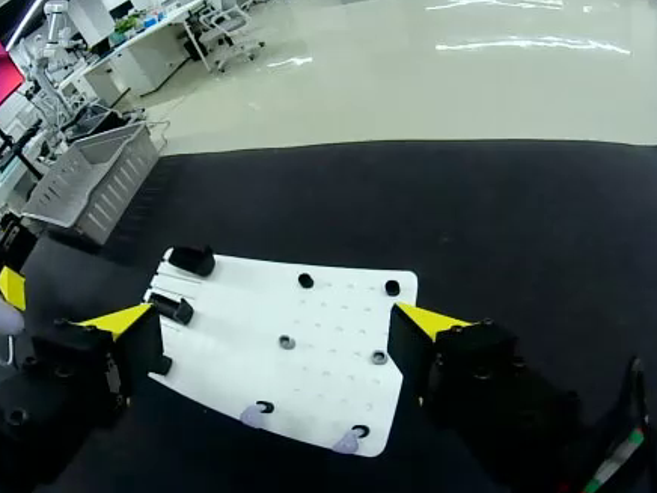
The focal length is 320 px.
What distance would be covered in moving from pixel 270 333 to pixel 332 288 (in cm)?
6.9

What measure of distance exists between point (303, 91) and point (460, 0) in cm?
201.7

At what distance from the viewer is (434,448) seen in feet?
0.638

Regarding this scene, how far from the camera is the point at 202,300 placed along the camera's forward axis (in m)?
0.319

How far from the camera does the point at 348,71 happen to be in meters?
1.968

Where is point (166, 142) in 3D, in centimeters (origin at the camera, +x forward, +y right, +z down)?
(217.0, -126.3, -79.5)

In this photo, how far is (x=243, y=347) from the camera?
0.912 feet

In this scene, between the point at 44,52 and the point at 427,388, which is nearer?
the point at 427,388

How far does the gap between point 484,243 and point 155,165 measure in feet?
1.804

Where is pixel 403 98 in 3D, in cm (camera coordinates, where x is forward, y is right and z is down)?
(161.4, 43.9, -80.4)

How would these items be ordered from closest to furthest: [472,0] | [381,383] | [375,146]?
[381,383]
[375,146]
[472,0]

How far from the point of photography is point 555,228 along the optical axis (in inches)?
9.95

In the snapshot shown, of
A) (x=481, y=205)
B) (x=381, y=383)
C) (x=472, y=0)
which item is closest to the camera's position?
(x=381, y=383)

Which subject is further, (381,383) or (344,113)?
(344,113)

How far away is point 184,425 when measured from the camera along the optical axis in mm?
247

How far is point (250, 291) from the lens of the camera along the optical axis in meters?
0.310

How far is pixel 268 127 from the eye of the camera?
6.056ft

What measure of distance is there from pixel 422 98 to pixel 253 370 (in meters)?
1.692

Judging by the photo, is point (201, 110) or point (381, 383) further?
point (201, 110)

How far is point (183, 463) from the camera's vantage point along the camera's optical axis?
0.735ft

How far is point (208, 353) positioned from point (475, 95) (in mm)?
1730

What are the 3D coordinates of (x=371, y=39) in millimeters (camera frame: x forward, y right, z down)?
(2174, 402, -1639)

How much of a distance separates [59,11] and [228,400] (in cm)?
293.8
